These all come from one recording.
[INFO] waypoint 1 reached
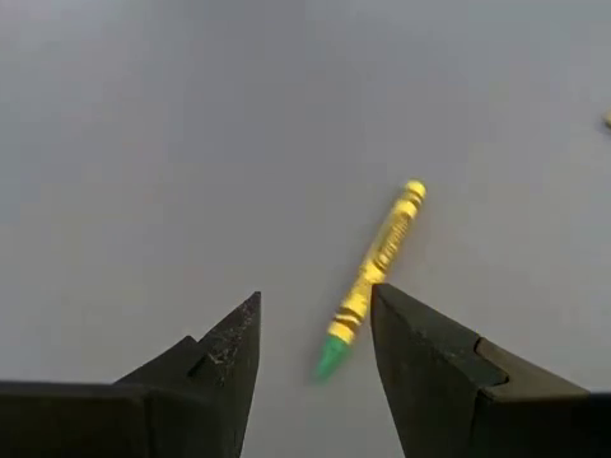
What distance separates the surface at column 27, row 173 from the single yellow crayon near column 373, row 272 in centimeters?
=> 16.0
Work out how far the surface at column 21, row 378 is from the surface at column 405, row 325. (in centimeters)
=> 12.9
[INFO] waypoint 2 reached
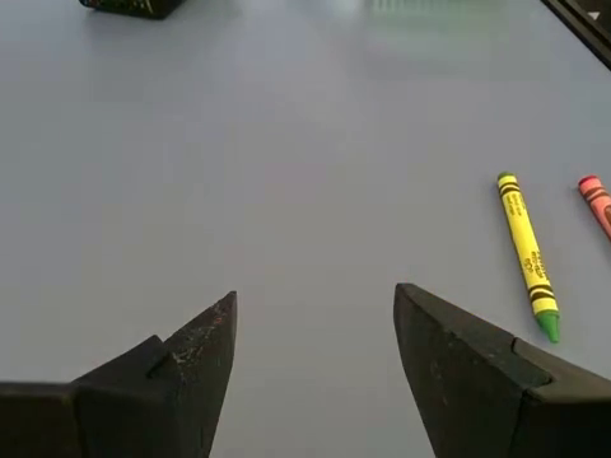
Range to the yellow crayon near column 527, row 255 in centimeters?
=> 19.3
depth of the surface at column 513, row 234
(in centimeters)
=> 20.5
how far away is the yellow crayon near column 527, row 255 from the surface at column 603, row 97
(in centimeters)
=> 16.1
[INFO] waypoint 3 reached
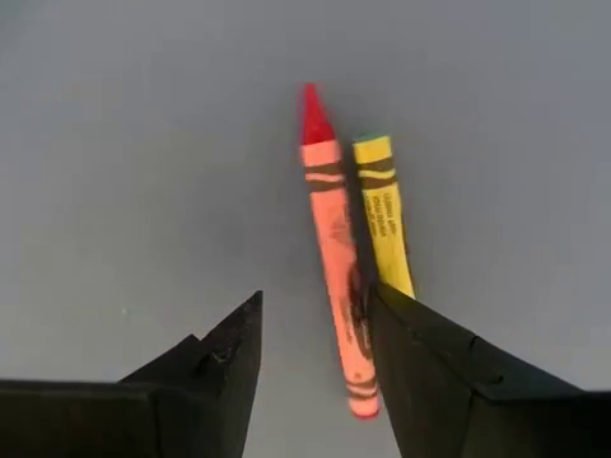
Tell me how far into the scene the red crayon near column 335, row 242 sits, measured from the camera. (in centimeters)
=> 10.7
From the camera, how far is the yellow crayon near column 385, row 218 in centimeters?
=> 10.4
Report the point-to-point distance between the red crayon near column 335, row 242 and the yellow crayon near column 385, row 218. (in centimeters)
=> 1.4
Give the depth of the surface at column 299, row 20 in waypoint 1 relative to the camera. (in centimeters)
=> 25.6
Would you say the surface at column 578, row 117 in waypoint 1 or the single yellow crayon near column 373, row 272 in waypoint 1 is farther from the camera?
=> surface at column 578, row 117 in waypoint 1
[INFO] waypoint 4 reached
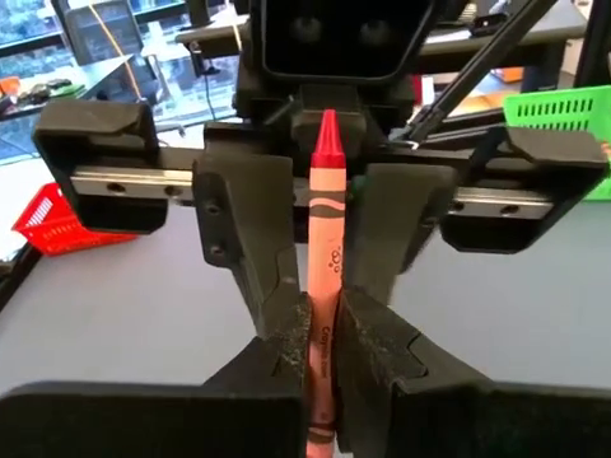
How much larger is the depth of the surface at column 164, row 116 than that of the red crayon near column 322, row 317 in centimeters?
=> 295.7
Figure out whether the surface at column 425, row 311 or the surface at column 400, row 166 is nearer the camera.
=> surface at column 400, row 166
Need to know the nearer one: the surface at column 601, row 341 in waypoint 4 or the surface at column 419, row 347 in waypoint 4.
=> surface at column 419, row 347 in waypoint 4
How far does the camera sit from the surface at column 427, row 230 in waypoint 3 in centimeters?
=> 11.3
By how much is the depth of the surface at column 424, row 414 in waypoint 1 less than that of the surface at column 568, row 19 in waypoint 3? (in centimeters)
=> 2.5
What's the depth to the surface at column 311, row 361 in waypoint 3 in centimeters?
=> 12.4
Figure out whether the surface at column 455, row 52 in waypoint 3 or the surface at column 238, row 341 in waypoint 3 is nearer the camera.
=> surface at column 238, row 341 in waypoint 3
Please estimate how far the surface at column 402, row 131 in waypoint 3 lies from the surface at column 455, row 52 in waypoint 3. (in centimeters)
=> 2.1
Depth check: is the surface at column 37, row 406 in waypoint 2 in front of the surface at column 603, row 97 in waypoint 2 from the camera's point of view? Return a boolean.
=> True
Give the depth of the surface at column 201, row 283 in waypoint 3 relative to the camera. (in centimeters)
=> 11.7
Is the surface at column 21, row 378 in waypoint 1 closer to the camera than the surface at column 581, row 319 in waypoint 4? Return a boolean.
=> True
